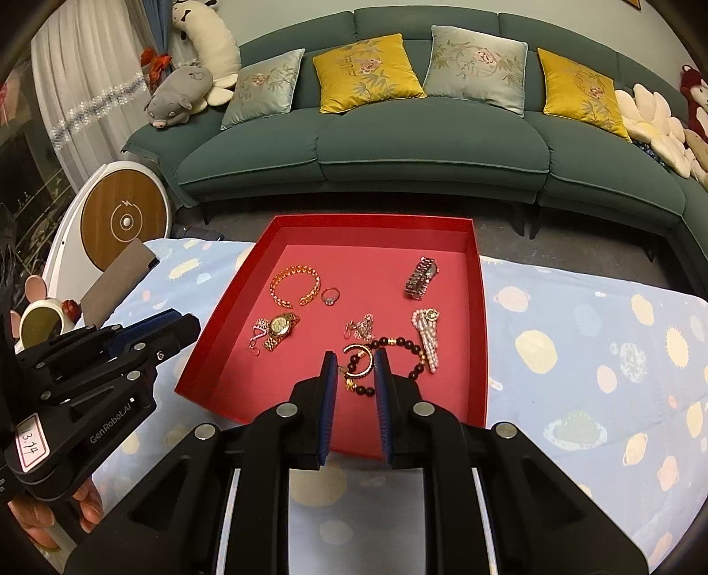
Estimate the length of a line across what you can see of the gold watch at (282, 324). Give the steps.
Real size ≈ 4.5 cm
Edge pixels: (263, 344), (294, 313)
Size in the image = √((294 - 263)² + (344 - 313)²) = 44 px
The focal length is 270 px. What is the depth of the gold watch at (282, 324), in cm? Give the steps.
Distance from the camera = focal length · real size / size in the image = 270 · 4.5 / 44 = 27.6 cm
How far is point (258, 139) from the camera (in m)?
0.84
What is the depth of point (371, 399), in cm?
21.4
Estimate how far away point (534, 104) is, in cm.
74.4
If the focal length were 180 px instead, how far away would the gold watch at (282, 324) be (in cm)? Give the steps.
Distance from the camera = focal length · real size / size in the image = 180 · 4.5 / 44 = 18.4 cm
